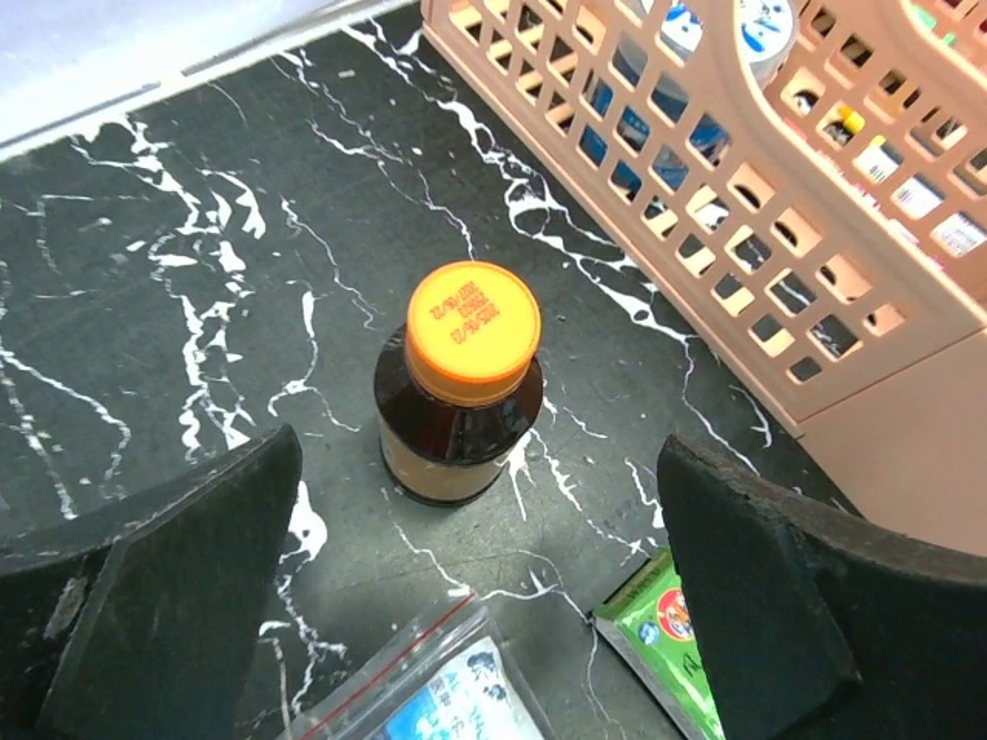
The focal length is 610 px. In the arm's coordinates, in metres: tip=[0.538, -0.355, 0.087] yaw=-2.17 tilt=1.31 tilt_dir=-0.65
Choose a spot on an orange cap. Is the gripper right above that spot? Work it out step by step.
Orange cap: at (474, 316)
Spot straight below the gripper: (474, 452)
Gap right in the picture ≈ -0.004 m
Gap up in the picture ≈ 0.019 m
Picture right, in the arm's axes = (cos(yaw), sin(yaw)) = (cos(-2.17), sin(-2.17)) = (-0.564, -0.826)
Picture up, in the arm's axes = (-sin(yaw), cos(yaw)) = (0.826, -0.564)
Move = gap right * picture right + gap up * picture up = -0.004 * (-0.564, -0.826) + 0.019 * (0.826, -0.564) = (0.018, -0.007) m
Target = tip + move = (0.538, -0.355) + (0.018, -0.007) = (0.556, -0.362) m
Length of the move = sqrt(0.018^2 + (-0.007)^2) = 0.019 m
Lined up (within 0.02 m)? 0.019 < 0.02, so yes
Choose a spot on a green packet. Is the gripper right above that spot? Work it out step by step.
Green packet: at (642, 620)
Spot straight below the gripper: (474, 452)
Gap right in the picture ≈ 0.058 m
Gap up in the picture ≈ -0.037 m
Picture right, in the arm's axes = (cos(yaw), sin(yaw)) = (cos(-2.17), sin(-2.17)) = (-0.564, -0.826)
Picture up, in the arm's axes = (-sin(yaw), cos(yaw)) = (0.826, -0.564)
Move = gap right * picture right + gap up * picture up = 0.058 * (-0.564, -0.826) + (-0.037) * (0.826, -0.564) = (-0.063, -0.027) m
Target = tip + move = (0.538, -0.355) + (-0.063, -0.027) = (0.475, -0.382) m
Length of the move = sqrt((-0.063)^2 + (-0.027)^2) = 0.069 m
Lined up (within 0.02 m)? 0.069 >= 0.02, so no
